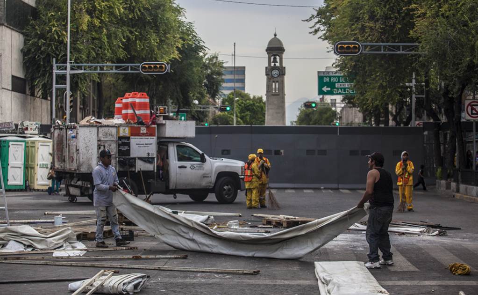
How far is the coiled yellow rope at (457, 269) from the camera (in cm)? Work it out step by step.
Opposite edges: (447, 267), (470, 270)
Physical size ≈ 35.0 cm
Apparent size = √((470 − 447)² + (270 − 267)²) = 23 px
Focal length ≈ 720 px
Distance = focal length × physical size / apparent size = 720 × 35.0 / 23 = 1095.7 cm
